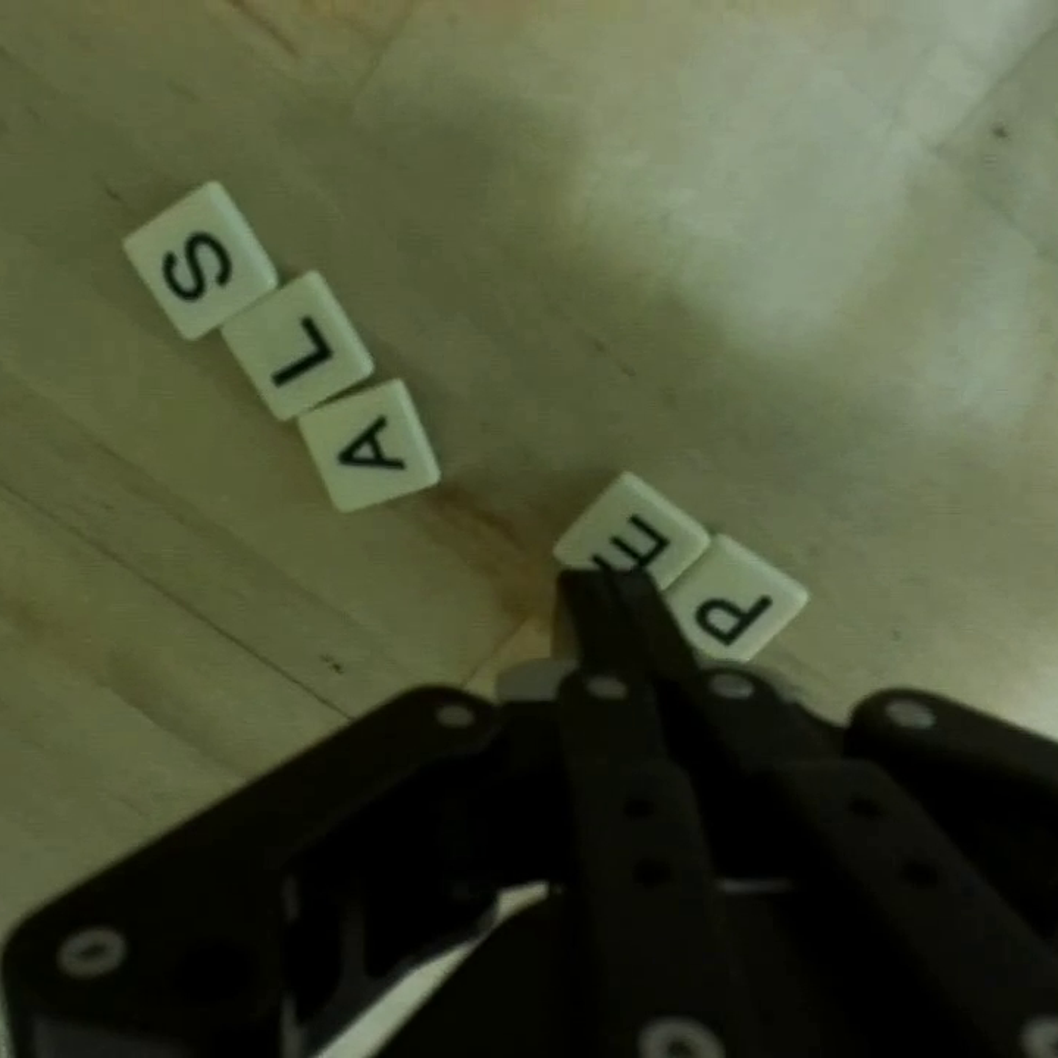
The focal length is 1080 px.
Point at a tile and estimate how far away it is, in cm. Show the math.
Location: (197, 254)
Edges: (168, 210), (235, 313)
Size in pixels = sqrt((235 - 168)^2 + (313 - 210)^2) = 123 px
True size: about 1.9 cm
Depth = focal length * true size / size in pixels = 1080 * 1.9 / 123 = 16.7 cm
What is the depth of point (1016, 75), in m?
0.142
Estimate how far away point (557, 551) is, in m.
0.181
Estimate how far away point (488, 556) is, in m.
0.187
